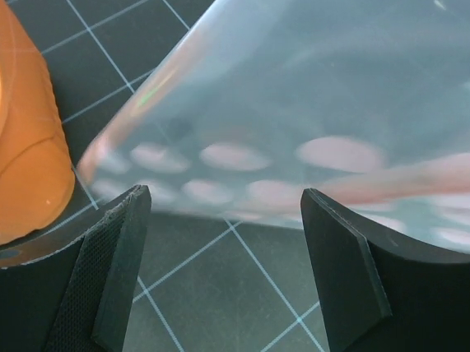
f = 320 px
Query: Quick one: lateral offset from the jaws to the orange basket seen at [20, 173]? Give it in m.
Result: 0.157 m to the left
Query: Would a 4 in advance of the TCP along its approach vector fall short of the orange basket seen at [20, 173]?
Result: no
